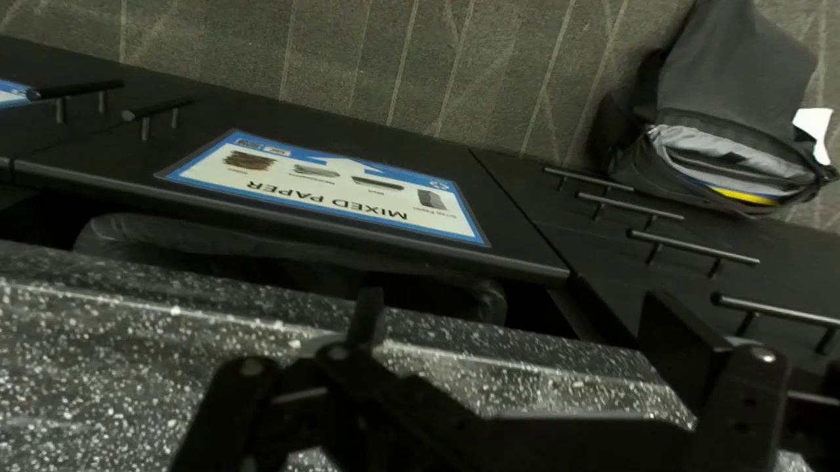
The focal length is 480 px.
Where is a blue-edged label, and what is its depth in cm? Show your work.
Pixel: (249, 166)
Endpoints: (196, 154), (470, 214)
Apparent span = √((470 − 196)² + (214 − 154)²) = 280 px
Actual span ≈ 28.4 cm
Distance = focal length × actual span / apparent span = 480 × 28.4 / 280 = 48.7 cm
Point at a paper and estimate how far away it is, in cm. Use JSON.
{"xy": [812, 118], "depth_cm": 110.8}
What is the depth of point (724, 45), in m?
0.99
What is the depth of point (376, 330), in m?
0.13
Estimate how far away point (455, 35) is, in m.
0.99
